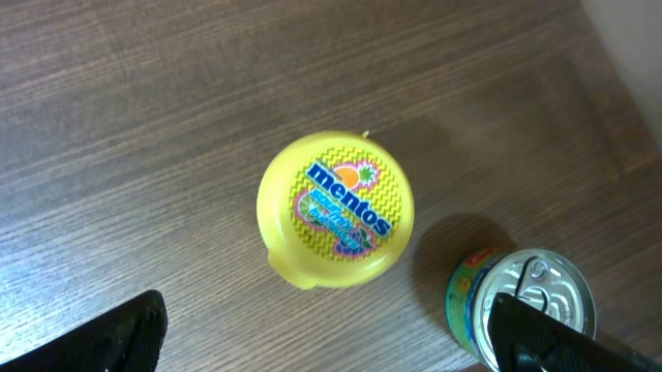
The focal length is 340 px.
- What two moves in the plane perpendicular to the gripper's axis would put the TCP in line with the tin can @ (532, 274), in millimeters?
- 115 millimeters to the right, then 53 millimeters down.
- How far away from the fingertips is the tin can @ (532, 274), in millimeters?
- 149 millimeters.
